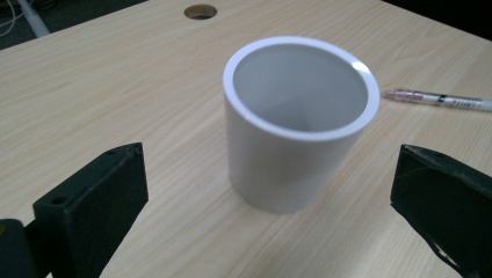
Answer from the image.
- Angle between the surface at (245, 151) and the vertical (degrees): 1
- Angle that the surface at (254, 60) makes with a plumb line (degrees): 4
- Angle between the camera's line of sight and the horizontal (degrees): 53
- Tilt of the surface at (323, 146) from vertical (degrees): 2
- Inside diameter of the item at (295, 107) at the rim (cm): 7.9
